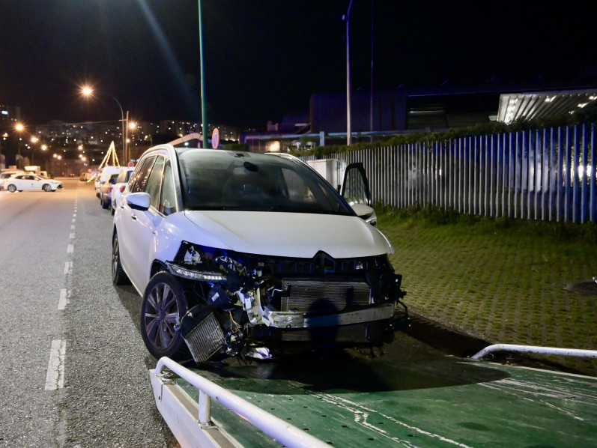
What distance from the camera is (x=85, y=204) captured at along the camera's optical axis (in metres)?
28.9

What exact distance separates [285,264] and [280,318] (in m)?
0.40

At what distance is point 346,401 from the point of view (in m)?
3.46

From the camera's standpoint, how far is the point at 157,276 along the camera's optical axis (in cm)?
475

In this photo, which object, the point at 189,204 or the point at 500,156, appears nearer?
the point at 189,204

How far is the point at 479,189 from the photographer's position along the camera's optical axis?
13.7 metres

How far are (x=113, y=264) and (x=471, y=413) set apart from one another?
6.23 meters

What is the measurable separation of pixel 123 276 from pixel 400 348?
4.15m

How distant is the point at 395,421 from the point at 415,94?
5476 centimetres

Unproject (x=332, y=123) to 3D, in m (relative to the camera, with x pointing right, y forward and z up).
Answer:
(3.11, 53.31, 9.03)

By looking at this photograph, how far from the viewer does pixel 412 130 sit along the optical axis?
48.4 meters

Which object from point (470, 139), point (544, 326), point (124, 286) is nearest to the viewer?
point (544, 326)

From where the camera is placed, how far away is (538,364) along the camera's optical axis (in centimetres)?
515

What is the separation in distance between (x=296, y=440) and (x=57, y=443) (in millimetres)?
2102

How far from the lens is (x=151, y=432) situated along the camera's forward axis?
361cm

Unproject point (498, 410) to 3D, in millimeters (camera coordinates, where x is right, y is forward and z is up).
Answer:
(1119, 3321, -1042)

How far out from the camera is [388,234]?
14.4m

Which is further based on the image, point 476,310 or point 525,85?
point 525,85

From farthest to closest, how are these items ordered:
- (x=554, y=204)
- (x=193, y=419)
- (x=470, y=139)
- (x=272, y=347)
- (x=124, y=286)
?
(x=470, y=139) > (x=554, y=204) > (x=124, y=286) > (x=272, y=347) > (x=193, y=419)

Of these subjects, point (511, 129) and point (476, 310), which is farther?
point (511, 129)

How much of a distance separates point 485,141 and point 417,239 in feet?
9.29

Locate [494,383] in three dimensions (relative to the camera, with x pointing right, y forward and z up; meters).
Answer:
(1.31, 3.96, -1.06)

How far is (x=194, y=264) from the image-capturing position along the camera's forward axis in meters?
4.28
